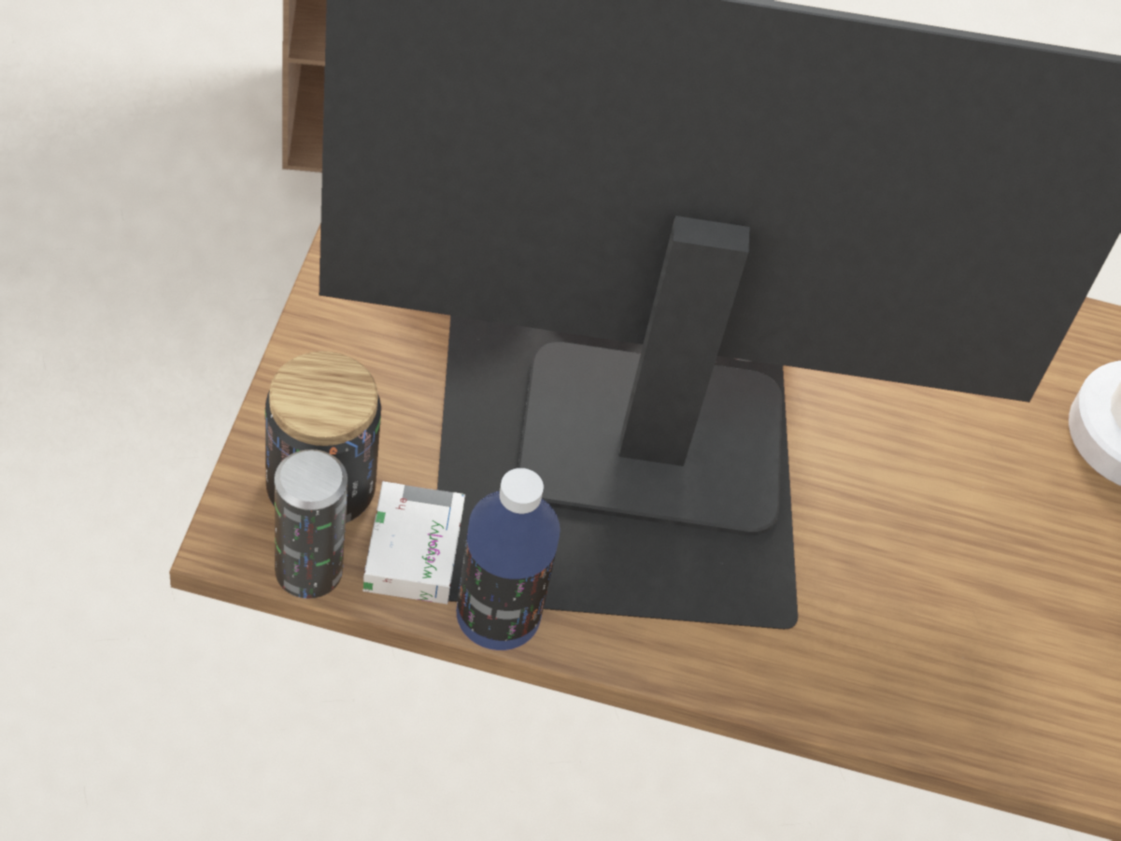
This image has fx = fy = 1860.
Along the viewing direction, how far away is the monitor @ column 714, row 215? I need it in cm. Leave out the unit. 135
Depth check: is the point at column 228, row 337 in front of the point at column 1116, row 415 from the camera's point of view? no
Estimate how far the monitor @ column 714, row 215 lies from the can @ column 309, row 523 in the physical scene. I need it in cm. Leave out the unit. 37
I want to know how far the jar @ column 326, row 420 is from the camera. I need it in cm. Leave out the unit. 140
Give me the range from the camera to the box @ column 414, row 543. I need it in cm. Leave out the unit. 146
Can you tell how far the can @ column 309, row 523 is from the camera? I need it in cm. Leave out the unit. 136
